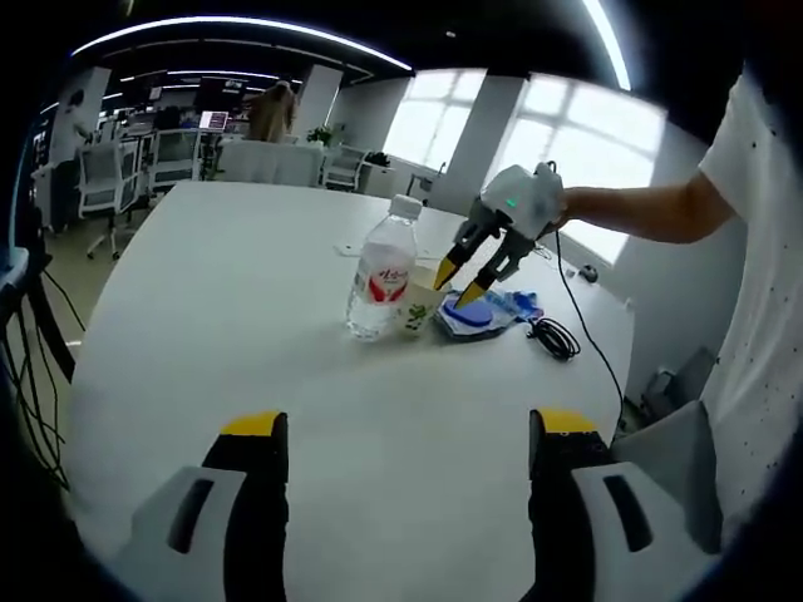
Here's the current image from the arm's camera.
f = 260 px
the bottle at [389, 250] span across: 2 inches
